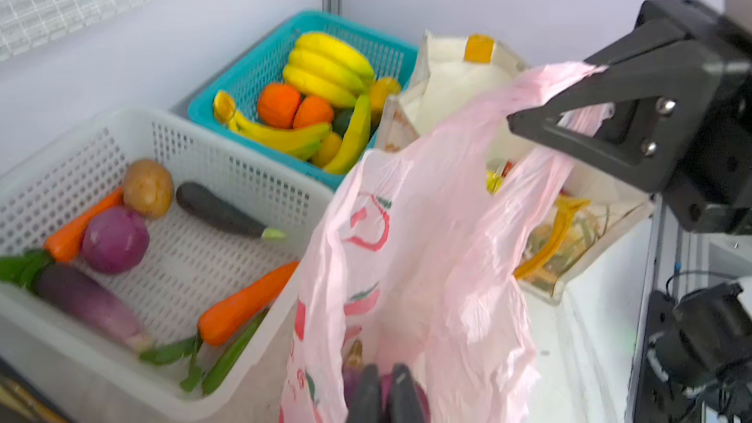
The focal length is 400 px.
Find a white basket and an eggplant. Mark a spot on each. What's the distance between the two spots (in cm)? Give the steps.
White basket: at (198, 264), depth ≈ 51.9 cm
Eggplant: at (198, 199), depth ≈ 53.4 cm
Difference across the image ≈ 7.7 cm
Depth difference = 53.4 - 51.9 = 1.5 cm
Straight-line distance = √(difference across the image² + depth difference²) = √(7.7² + 1.5²) = 7.8 cm
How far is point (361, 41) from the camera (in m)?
0.77
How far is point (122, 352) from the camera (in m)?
0.42
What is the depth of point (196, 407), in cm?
33.6
